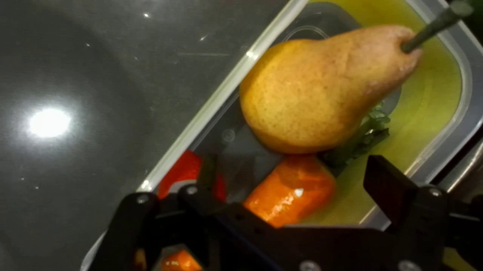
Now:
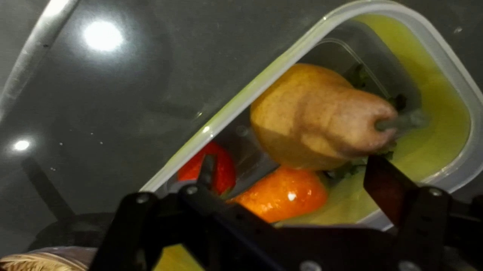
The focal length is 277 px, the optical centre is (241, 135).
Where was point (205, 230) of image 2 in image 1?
on the gripper
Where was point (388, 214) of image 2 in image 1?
on the gripper
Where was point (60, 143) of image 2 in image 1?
out of view
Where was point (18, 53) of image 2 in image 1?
out of view
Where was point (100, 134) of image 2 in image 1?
[34, 177]
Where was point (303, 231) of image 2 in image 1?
on the gripper
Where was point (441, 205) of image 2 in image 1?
on the gripper
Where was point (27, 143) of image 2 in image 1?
out of view
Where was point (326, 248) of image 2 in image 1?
on the gripper
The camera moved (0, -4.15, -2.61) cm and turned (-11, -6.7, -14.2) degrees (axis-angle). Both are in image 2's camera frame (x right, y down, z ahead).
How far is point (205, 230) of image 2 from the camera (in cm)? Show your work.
Match in image 1: it moves with the camera, so can't triangulate
Estimated depth ~ 9.7 cm
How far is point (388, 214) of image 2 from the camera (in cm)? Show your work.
Match in image 1: it moves with the camera, so can't triangulate
Estimated depth ~ 13.7 cm
